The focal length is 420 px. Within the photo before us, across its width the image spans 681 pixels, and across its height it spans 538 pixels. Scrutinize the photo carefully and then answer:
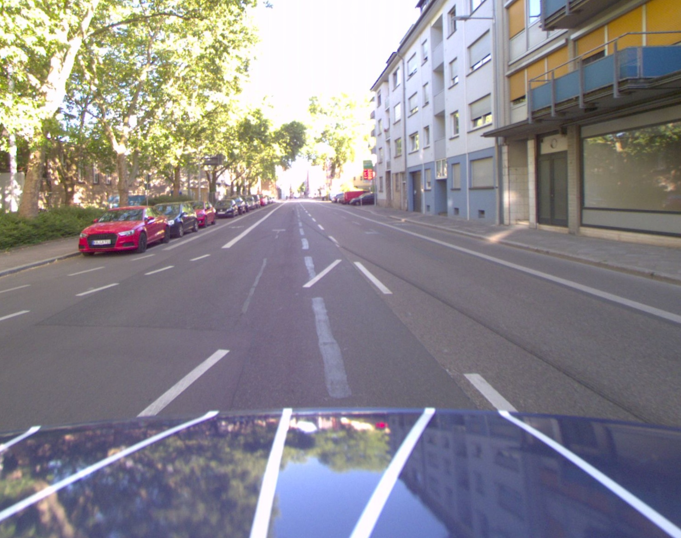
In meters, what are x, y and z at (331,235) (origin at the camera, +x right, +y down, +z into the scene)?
(-0.51, -1.44, 16.96)

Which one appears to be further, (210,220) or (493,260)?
(210,220)

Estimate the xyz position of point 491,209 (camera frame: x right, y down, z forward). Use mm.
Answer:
(6458, -2762, 19269)

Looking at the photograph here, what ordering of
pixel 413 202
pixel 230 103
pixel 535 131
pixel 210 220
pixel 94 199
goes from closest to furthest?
pixel 535 131
pixel 210 220
pixel 230 103
pixel 413 202
pixel 94 199

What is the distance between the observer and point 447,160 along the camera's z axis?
24.0 m

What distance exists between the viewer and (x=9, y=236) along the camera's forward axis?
1182 centimetres

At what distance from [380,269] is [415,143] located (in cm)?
2431

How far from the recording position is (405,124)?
31.8 meters

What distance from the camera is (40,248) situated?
13.1 m

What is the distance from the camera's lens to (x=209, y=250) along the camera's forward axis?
1294 centimetres

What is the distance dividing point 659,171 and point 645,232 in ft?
12.0

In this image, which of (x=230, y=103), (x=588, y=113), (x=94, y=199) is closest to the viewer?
(x=588, y=113)

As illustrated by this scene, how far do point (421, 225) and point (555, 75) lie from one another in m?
10.7

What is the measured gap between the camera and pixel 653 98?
32.3 feet

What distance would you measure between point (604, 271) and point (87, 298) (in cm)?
1010

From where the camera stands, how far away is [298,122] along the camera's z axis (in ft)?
145

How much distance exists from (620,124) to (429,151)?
15707 millimetres

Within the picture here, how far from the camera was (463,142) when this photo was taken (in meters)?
21.7

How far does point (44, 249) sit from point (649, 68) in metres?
17.2

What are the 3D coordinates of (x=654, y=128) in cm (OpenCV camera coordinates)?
(753, -351, 1086)

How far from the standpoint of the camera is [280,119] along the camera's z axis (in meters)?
47.6

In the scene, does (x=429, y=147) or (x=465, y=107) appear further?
(x=429, y=147)

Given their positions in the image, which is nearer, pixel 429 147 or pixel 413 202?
pixel 429 147
